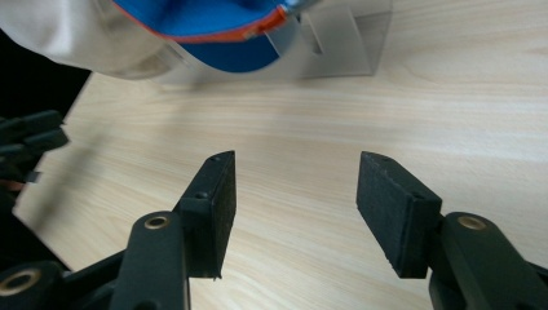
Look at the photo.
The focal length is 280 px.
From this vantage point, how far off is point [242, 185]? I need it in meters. The depth is 0.238 meters.
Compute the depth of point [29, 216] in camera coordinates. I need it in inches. It's roughly 17.5 inches from the lens.
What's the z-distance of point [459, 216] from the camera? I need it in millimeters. It's 69 millimeters away.
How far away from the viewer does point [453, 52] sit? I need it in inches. I'd say 7.4 inches.
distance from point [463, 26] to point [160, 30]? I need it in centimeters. ~19.7 centimeters
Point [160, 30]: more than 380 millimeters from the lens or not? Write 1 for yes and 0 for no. 0
